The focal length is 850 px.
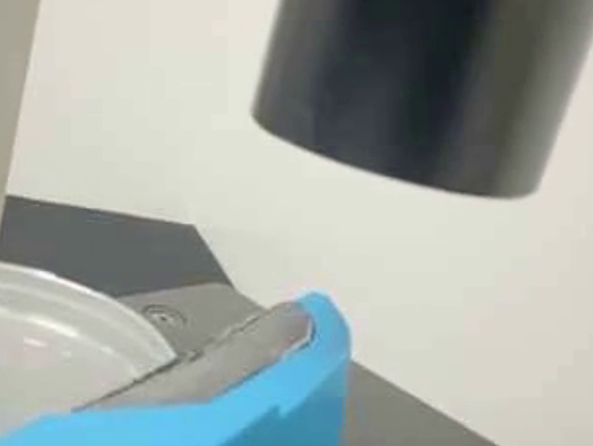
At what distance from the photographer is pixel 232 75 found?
52.2 cm

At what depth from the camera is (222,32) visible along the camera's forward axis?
52.1cm

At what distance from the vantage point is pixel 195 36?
0.523 meters

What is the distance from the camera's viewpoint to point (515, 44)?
74 millimetres

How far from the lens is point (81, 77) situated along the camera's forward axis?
0.534 metres
